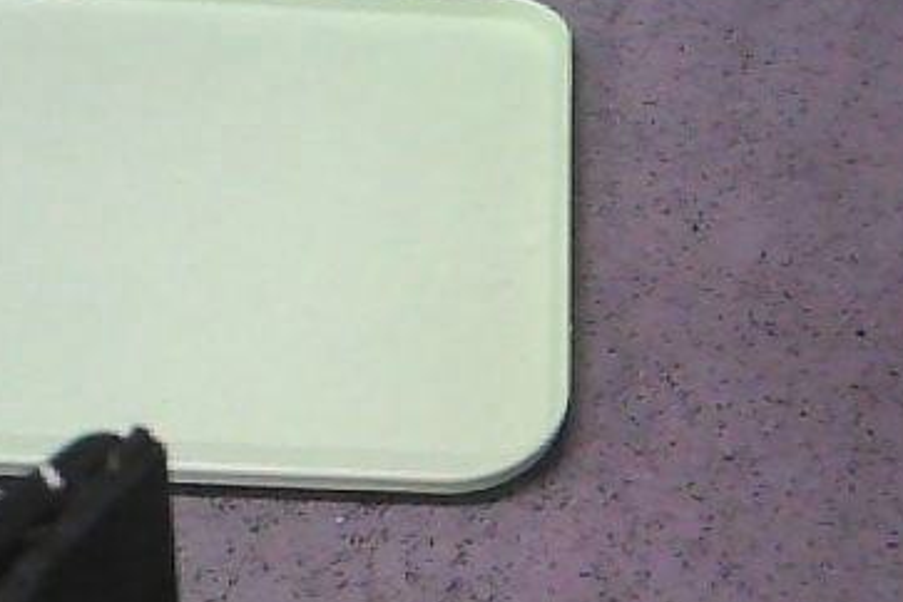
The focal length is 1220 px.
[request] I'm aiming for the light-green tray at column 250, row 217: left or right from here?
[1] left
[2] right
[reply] [1] left
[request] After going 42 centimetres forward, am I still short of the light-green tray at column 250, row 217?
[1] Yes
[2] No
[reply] [2] No
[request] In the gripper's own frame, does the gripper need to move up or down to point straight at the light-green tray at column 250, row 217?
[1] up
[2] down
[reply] [2] down
